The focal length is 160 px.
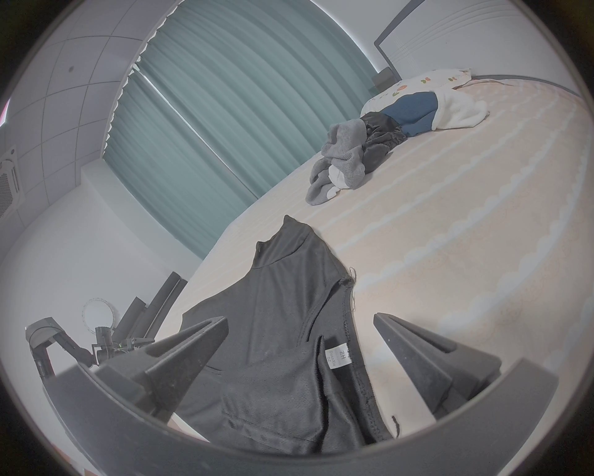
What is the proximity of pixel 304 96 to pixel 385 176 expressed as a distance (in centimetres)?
142.1

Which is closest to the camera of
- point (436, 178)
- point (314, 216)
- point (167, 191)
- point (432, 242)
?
point (432, 242)

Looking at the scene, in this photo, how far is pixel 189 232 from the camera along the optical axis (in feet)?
6.99

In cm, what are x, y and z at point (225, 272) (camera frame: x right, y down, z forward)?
(-25.9, 12.4, 54.0)

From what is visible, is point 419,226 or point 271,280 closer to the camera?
point 419,226

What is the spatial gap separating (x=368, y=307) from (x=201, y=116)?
6.504 feet

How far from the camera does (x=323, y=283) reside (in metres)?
0.20

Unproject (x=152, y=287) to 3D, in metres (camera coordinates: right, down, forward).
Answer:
(-1.987, 0.678, 1.668)

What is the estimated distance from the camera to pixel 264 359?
0.545 feet

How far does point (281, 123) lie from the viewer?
129.3 cm

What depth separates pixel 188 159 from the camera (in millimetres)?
1497

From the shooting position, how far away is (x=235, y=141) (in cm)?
139.9

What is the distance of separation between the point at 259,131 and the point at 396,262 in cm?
165.0

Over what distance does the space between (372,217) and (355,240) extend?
0.157 ft

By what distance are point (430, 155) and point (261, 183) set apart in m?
1.62

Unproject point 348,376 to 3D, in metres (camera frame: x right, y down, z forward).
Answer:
(0.043, 0.114, 0.104)

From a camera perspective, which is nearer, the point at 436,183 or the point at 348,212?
the point at 436,183

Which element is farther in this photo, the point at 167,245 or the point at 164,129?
the point at 167,245

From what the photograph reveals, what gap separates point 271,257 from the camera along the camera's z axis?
0.35m

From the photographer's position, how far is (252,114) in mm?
1242

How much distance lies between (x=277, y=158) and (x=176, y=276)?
83.53 inches

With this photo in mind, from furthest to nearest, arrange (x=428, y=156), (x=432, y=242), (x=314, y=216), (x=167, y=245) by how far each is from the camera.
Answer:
(x=167, y=245)
(x=314, y=216)
(x=428, y=156)
(x=432, y=242)

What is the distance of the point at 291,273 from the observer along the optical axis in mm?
263
